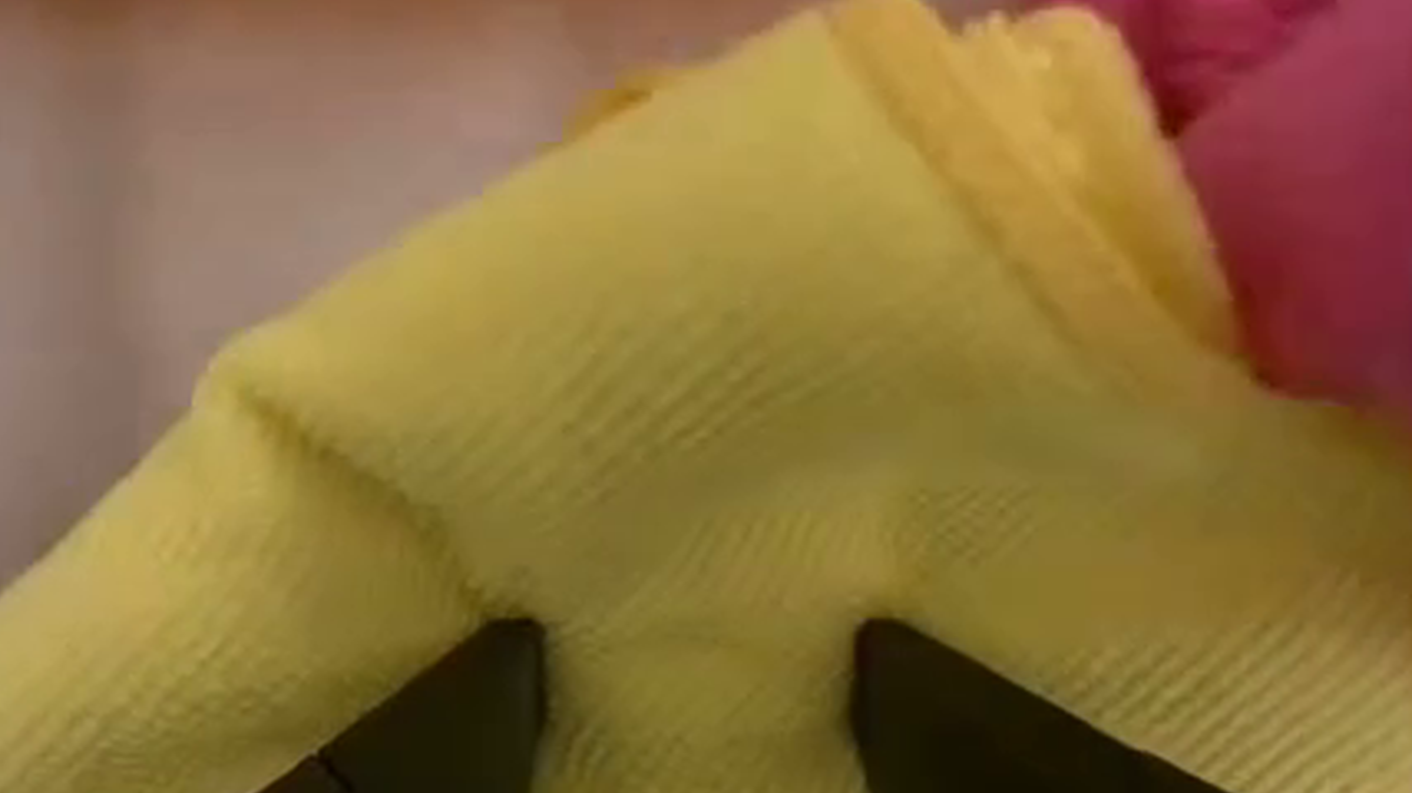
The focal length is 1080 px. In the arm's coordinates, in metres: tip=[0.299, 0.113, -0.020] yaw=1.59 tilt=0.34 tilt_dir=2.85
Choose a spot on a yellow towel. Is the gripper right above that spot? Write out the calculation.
Yellow towel: at (795, 378)
Going straight down, the gripper lands at: (715, 659)
Gap right in the image ≈ 0.003 m
Gap up in the image ≈ 0.028 m
Image right, in the arm's axes = (cos(yaw), sin(yaw)) = (cos(1.59), sin(1.59)) = (-0.019, 1.000)
Image up, in the arm's axes = (-sin(yaw), cos(yaw)) = (-1.000, -0.019)
Move = gap right · image right + gap up · image up = 0.003 · (-0.019, 1.000) + 0.028 · (-1.000, -0.019) = (-0.028, 0.002) m
New position = tip + move = (0.299, 0.113) + (-0.028, 0.002) = (0.271, 0.115) m
Distance to move = √((-0.028)² + 0.002²) = 0.028 m
Lined up (within 0.02 m)? 0.028 ≥ 0.02, so no
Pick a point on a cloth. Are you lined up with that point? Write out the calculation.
Cloth: at (1397, 31)
Going straight down, the gripper lands at: (715, 659)
Gap right in the image ≈ 0.050 m
Gap up in the image ≈ 0.055 m
Image right, in the arm's axes = (cos(yaw), sin(yaw)) = (cos(1.59), sin(1.59)) = (-0.019, 1.000)
Image up, in the arm's axes = (-sin(yaw), cos(yaw)) = (-1.000, -0.019)
Move = gap right · image right + gap up · image up = 0.050 · (-0.019, 1.000) + 0.055 · (-1.000, -0.019) = (-0.056, 0.049) m
New position = tip + move = (0.299, 0.113) + (-0.056, 0.049) = (0.243, 0.162) m
Distance to move = √((-0.056)² + 0.049²) = 0.074 m
Lined up (within 0.02 m)? 0.074 ≥ 0.02, so no
